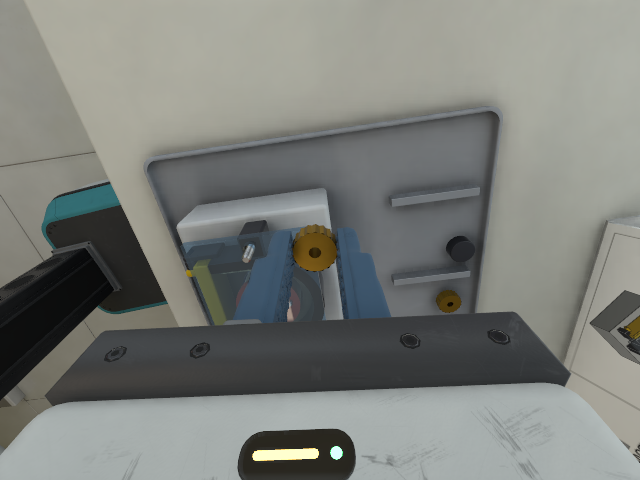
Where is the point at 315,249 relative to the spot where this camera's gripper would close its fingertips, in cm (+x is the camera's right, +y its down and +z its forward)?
(0.0, 0.3, 0.1)

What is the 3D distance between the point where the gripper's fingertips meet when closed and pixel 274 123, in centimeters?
13.8

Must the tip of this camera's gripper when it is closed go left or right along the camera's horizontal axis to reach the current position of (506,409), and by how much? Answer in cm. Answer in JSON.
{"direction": "right", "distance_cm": 3.6}

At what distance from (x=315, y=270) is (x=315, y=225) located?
0.025 meters

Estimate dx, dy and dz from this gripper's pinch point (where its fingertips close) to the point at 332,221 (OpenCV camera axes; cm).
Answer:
(1.5, -2.1, 12.3)

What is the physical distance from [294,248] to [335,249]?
0.86 inches

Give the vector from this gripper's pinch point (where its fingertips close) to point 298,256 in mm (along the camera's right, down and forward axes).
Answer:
(-9, 6, -8)

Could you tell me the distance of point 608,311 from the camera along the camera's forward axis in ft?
1.037

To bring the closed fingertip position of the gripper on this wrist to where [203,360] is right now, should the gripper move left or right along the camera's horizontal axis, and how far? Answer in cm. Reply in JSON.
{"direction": "left", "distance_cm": 2.4}

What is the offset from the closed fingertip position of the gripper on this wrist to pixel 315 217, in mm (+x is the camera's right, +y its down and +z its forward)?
(-1, -21, 67)

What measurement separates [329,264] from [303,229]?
0.024m

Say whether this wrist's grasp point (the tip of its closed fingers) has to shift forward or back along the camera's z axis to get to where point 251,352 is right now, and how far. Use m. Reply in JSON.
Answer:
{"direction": "back", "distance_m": 0.096}

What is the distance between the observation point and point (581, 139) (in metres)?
0.258

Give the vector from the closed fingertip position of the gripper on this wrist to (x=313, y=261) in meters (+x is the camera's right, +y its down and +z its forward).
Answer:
(-0.001, 0.009, -0.006)

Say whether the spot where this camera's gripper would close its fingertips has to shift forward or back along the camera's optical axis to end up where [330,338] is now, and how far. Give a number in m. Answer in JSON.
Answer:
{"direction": "back", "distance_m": 0.093}

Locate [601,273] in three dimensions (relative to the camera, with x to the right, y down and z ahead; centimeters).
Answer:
(30.1, 3.6, 30.9)

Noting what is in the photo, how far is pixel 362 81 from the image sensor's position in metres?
0.235

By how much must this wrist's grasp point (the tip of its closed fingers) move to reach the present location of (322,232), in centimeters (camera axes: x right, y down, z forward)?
(0.4, -0.7, -1.3)

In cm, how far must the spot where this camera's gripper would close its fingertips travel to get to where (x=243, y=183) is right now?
13.6

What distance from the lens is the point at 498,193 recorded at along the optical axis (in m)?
0.280
